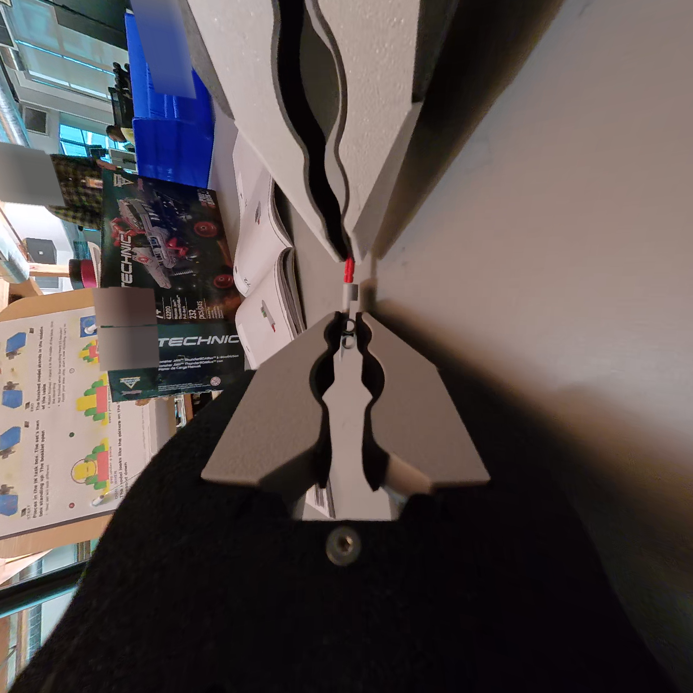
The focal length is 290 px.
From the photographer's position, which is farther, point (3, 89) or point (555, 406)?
point (3, 89)

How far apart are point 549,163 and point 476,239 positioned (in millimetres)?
26

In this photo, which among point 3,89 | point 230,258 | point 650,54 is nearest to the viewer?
point 650,54

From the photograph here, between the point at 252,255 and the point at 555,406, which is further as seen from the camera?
the point at 252,255

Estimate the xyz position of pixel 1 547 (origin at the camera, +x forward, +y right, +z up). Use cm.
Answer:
(34.8, -41.3, -24.1)

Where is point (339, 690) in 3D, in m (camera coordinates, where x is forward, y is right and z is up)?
(0.037, -0.001, -0.043)

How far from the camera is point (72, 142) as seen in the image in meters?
4.91

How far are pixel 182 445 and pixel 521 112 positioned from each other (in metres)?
0.13

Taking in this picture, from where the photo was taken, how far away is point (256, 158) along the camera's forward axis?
285mm

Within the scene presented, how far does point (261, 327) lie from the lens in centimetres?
25.3

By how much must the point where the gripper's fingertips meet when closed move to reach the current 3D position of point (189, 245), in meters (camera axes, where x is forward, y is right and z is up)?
(0.232, -0.208, 0.119)

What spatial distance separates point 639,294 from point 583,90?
5.2 centimetres

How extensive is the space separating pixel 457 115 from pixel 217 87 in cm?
7.9

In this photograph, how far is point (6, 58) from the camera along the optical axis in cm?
417.9

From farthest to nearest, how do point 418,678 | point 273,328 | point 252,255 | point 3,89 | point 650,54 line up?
point 3,89, point 252,255, point 273,328, point 650,54, point 418,678

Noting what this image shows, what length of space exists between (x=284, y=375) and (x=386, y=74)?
8.8cm

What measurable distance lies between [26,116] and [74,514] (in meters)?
7.34

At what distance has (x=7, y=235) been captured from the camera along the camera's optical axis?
14.137 ft

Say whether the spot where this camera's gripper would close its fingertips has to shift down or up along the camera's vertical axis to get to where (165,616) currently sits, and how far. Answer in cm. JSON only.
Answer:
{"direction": "down", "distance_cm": 5.4}

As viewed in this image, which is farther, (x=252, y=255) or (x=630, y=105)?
(x=252, y=255)

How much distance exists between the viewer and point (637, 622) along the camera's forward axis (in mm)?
69

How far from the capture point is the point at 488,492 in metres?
0.06

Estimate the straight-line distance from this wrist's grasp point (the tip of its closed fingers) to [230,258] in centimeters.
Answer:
32.2

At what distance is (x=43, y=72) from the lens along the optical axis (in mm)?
4406

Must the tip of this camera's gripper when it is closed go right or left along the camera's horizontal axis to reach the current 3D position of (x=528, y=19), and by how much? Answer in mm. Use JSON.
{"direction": "right", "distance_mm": 50}

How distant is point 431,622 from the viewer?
4.2 centimetres

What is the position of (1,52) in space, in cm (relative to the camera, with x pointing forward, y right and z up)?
(411.7, -488.9, 416.8)
